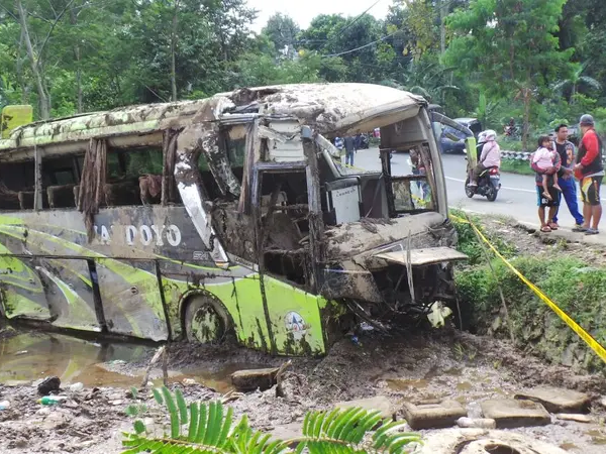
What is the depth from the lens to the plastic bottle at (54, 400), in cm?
572.7
